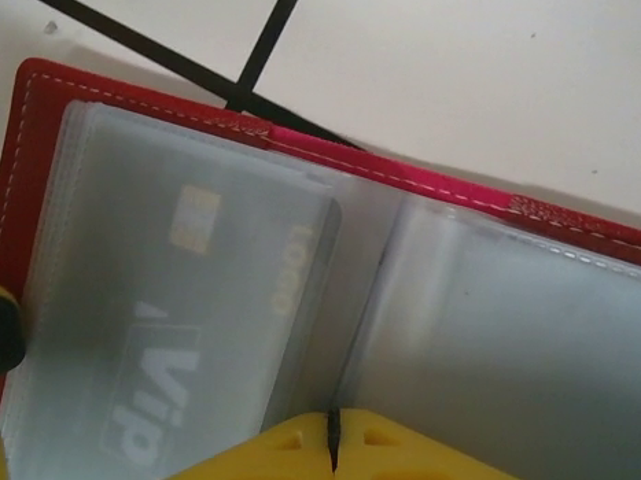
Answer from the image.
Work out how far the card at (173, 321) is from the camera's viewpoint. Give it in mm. The camera is 99 mm from the card at (173, 321).
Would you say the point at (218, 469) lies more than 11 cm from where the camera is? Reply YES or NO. NO
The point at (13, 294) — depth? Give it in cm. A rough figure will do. Looks like 12 cm.
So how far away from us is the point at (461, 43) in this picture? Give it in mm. I'd estimate 92 mm.
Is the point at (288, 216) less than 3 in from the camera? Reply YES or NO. NO
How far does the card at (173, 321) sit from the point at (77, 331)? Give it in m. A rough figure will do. Estimated: 0.02 m.
